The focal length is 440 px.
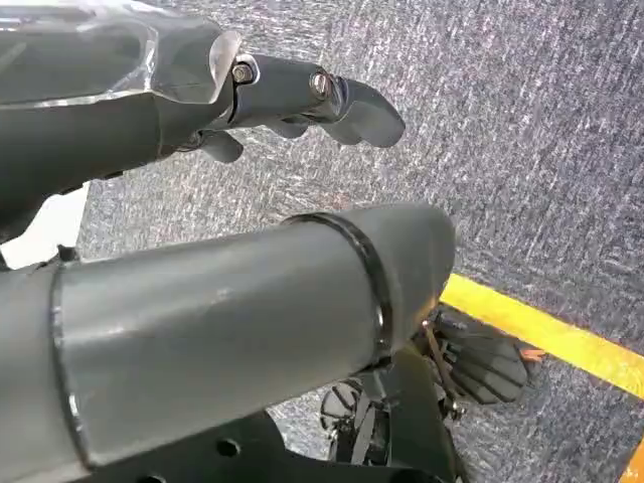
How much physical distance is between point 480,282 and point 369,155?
25.5cm

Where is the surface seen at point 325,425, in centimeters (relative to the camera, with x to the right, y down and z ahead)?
(0.5, 31.2, 74.1)

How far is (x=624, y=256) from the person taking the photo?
1.730ft

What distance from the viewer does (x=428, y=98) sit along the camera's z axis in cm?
65.3

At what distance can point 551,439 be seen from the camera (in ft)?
1.846

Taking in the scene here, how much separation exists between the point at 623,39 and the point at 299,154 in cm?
46.9

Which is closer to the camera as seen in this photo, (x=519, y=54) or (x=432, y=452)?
(x=432, y=452)

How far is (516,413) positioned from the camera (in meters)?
0.585

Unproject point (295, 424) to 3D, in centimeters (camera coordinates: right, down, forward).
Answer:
(-4.9, 33.2, 78.9)

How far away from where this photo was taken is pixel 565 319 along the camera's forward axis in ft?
1.829

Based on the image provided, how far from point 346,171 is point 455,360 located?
333 mm

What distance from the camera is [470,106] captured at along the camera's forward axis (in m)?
0.621

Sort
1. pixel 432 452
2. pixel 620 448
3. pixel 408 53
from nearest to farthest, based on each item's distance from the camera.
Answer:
pixel 432 452
pixel 620 448
pixel 408 53

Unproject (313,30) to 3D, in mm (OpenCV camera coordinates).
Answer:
(-16, -366, 760)

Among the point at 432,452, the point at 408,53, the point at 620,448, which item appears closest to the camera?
the point at 432,452

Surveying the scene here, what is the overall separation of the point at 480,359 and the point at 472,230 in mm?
174

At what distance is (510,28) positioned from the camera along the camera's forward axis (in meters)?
0.594

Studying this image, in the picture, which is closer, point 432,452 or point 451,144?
point 432,452

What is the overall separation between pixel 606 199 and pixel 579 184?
34 mm

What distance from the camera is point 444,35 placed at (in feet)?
2.103

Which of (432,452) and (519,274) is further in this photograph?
(519,274)

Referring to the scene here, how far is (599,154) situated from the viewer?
54.1 cm

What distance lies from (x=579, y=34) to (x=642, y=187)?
201 mm
